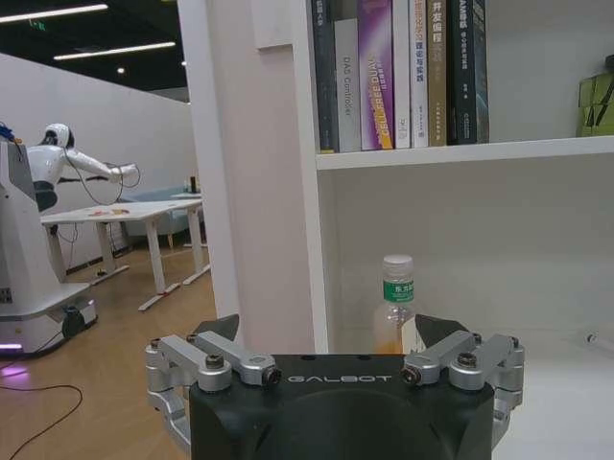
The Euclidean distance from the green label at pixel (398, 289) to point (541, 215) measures 0.35 m.
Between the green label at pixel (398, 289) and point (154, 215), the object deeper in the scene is point (154, 215).
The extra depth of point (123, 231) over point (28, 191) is 2.35 m.
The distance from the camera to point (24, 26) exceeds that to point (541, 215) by 4.19 m.
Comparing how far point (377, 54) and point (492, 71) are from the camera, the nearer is point (377, 54).
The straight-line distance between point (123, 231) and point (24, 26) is 2.96 m.
